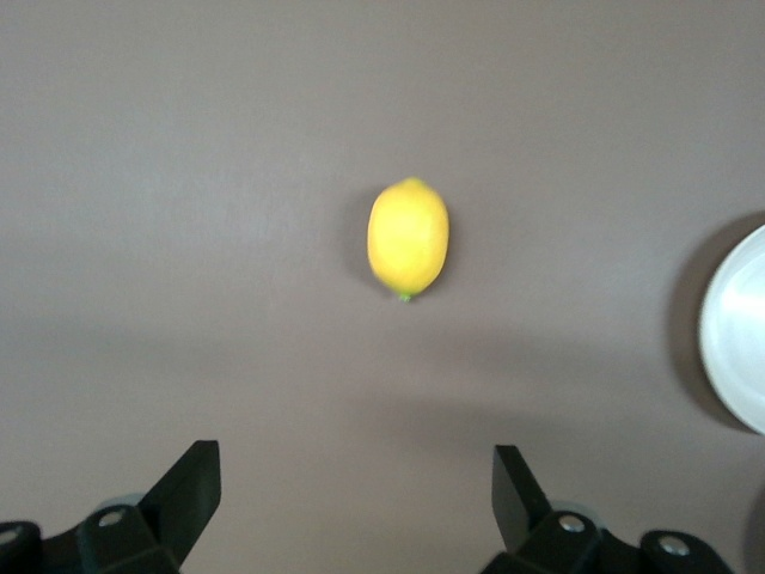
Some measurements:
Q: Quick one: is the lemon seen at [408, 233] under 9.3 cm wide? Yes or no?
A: Yes.
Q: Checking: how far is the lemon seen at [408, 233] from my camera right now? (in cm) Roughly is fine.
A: 33 cm.
